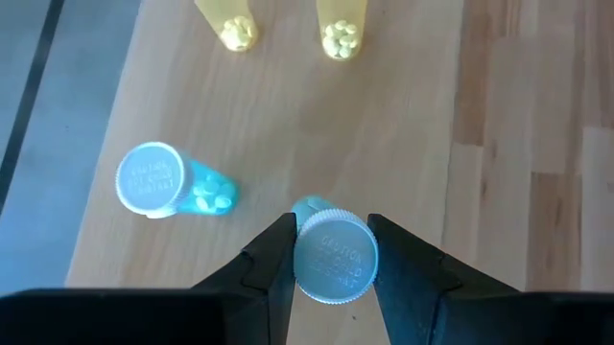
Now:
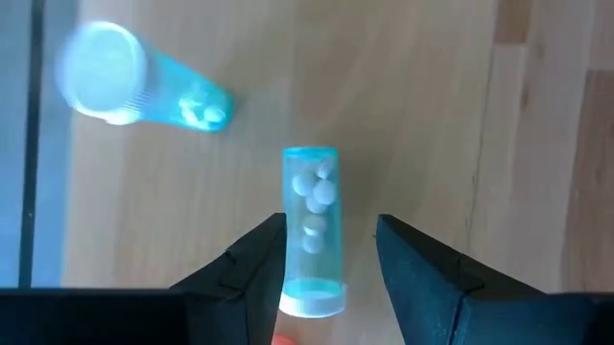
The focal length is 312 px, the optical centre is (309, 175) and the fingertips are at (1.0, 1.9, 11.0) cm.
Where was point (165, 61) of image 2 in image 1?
[195, 166]
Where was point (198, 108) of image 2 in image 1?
[210, 197]
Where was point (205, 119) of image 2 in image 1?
[215, 206]
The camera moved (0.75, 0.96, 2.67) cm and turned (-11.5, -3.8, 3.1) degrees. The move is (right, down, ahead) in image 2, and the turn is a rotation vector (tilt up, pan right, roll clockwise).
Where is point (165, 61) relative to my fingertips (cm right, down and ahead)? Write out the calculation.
In image 1: (195, 166)
Lens distortion: small
Without the rotation = (195, 166) rotated by (11.5, 3.8, -3.1) degrees = (214, 109)
Parallax in x = 214 - 165 = 49 px
Pixels from centre = 214 - 309 = -95 px
Depth = (focal length * move right - pixels from centre * move ahead) / parallax = (312 * 0.75 - (-95) * 2.67) / 49 = (234 - (-253.65)) / 49 = 487.65 / 49 = 10.0 cm
Right of the camera = (x - centre x) * depth / focal length = (165 - 309) * 10.0 / 312 = -4.6 cm
Down from the camera = (y - centre y) * depth / focal length = (61 - 175) * 10.0 / 312 = -3.7 cm
From the fingertips = (right, down, depth) - fingertips = (-4.6, -3.7, 10.0) - (1.0, 1.9, 11.0) = (-5.6, -5.6, -1.0) cm
Would closing now pinch that exact spot? no
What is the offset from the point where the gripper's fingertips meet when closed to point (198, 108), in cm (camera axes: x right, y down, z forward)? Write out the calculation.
In image 1: (210, 197)
Lens distortion: small
Without the rotation = (210, 197) rotated by (11.5, 3.8, -3.1) degrees = (232, 139)
Parallax in x = 232 - 198 = 34 px
Pixels from centre = 232 - 309 = -77 px
Depth = (focal length * move right - pixels from centre * move ahead) / parallax = (312 * 0.75 - (-77) * 2.67) / 34 = (234 - (-205.59)) / 34 = 439.59 / 34 = 12.9 cm
Right of the camera = (x - centre x) * depth / focal length = (198 - 309) * 12.9 / 312 = -4.6 cm
Down from the camera = (y - centre y) * depth / focal length = (108 - 175) * 12.9 / 312 = -2.8 cm
From the fingertips = (right, down, depth) - fingertips = (-4.6, -2.8, 12.9) - (1.0, 1.9, 11.0) = (-5.6, -4.7, 1.9) cm
Would closing now pinch that exact spot? no
